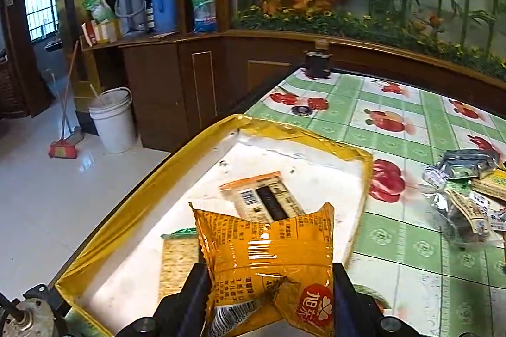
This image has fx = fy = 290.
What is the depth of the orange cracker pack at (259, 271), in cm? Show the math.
True size ≈ 4.7 cm
Endpoints: (210, 275), (331, 267)
Apparent size = √((331 - 210)² + (275 - 267)²) = 121 px
Depth = focal length · true size / apparent size = 290 · 4.7 / 121 = 11.3 cm
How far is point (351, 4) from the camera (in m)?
1.07
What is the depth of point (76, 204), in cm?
139.1
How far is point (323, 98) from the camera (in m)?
0.53
